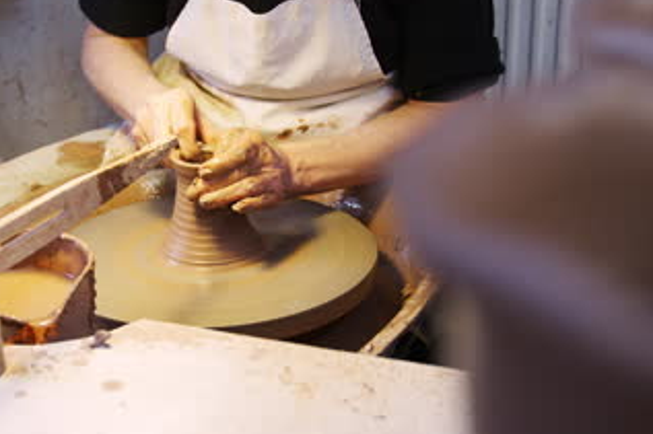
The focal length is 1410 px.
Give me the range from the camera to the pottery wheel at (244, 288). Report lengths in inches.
Somewhere near 71 in.
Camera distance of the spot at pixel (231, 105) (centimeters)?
It's roughly 219 cm from the lens.
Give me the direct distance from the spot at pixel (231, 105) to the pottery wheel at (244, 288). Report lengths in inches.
Approximately 18 in.
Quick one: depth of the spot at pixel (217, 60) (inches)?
It's 85 in away.
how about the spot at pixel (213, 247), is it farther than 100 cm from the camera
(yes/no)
Yes.
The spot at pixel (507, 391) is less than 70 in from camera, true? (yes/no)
Yes.
